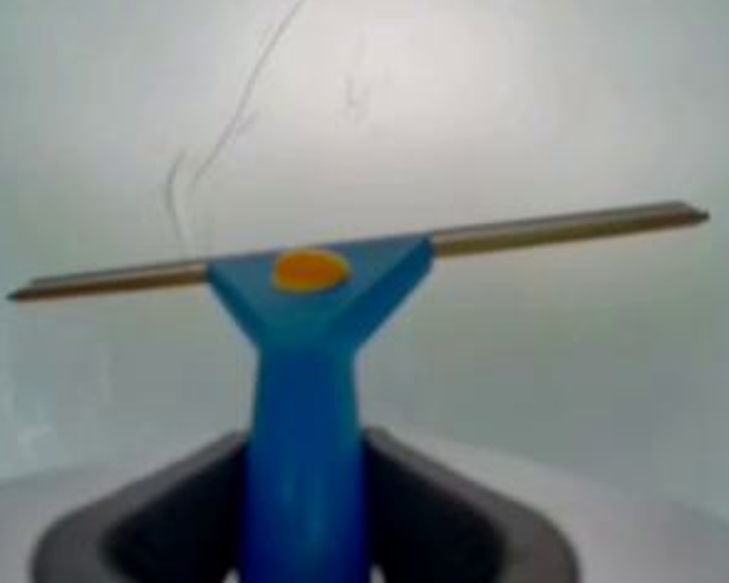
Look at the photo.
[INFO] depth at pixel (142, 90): 16.2 cm
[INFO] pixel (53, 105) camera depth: 16.3 cm
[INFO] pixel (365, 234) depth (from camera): 16.5 cm
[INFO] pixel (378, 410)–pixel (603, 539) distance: 14.7 cm
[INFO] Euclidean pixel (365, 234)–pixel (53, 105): 20.8 cm
